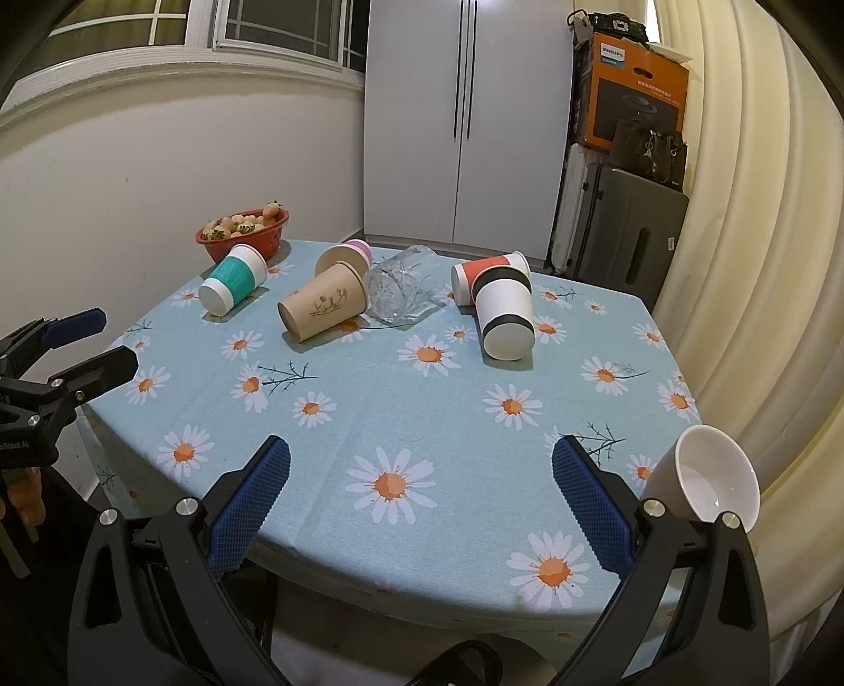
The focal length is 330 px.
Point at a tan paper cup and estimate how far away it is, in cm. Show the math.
Location: (329, 298)
Edge pixels: (311, 279), (334, 324)
Apparent span = √((334 - 311)² + (324 - 279)²) = 51 px
Real span ≈ 5.6 cm
Distance = focal length · real span / apparent span = 330 · 5.6 / 51 = 36.2 cm
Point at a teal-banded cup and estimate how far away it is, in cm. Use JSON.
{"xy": [241, 272], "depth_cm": 38.8}
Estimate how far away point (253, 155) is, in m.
0.81
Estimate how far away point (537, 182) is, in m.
1.33
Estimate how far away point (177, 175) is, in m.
0.56
